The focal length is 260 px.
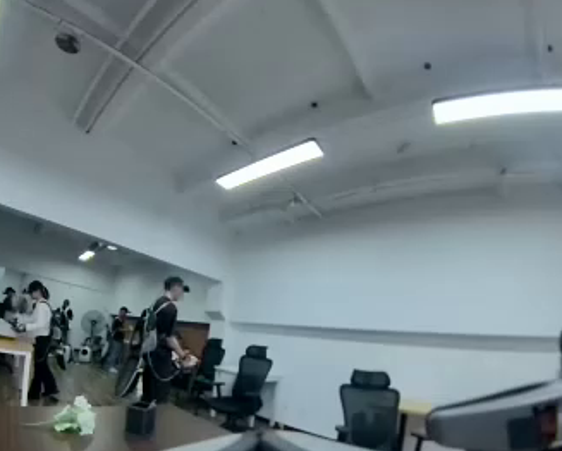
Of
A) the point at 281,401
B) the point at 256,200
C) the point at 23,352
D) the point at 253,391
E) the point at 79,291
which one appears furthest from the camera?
the point at 79,291

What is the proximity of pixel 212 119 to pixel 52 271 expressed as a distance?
4948 mm

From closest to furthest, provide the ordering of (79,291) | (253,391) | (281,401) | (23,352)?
(23,352), (253,391), (281,401), (79,291)

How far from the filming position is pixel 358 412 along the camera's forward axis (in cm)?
168.1

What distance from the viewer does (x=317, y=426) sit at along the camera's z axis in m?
2.67

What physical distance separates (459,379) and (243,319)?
306.5cm

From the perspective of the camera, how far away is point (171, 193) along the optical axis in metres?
3.70

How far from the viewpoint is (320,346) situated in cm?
314.1

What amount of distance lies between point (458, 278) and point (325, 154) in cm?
201.3

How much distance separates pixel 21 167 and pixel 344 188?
3668 millimetres

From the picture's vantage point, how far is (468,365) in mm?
2232

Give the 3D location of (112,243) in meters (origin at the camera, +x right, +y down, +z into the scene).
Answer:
(-2.049, 0.123, 2.839)

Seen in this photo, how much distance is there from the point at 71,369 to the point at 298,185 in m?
5.37

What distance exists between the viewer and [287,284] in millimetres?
3694

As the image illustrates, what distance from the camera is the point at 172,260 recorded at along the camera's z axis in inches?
137.39

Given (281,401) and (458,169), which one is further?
(281,401)

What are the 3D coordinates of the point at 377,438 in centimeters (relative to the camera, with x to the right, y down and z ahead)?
(82.0, 158.2, 153.8)

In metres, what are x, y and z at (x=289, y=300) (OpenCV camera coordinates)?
(0.135, 1.042, 3.574)

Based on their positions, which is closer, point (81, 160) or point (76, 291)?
point (81, 160)

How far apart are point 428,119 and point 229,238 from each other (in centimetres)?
336.2

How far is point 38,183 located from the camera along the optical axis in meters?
2.23

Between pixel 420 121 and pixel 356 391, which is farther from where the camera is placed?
pixel 420 121

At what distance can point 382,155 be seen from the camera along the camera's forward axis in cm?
299.9
